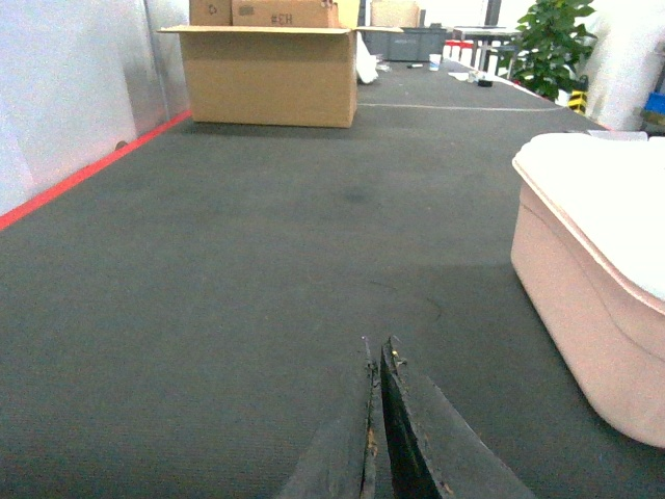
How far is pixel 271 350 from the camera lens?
0.407 metres

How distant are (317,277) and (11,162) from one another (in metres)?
0.581

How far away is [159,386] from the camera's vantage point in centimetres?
36.7

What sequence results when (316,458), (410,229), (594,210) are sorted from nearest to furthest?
(316,458) → (594,210) → (410,229)

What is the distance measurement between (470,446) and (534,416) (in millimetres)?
326

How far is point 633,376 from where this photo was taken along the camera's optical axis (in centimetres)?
28.7

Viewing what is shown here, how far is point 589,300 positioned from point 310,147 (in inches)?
31.15

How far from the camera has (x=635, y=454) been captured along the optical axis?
1.038ft

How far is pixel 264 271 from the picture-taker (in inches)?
20.83

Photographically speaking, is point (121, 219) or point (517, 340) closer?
point (517, 340)

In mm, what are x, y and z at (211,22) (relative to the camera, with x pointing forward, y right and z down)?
(1114, -345, -636)

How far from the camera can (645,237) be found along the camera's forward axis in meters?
0.281

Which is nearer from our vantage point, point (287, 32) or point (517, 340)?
point (517, 340)

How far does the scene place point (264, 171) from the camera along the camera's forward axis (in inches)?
33.69

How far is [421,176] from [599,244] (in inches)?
22.87

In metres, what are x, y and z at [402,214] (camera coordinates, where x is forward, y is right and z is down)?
(0.685, 0.102, -0.072)

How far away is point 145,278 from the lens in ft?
1.679
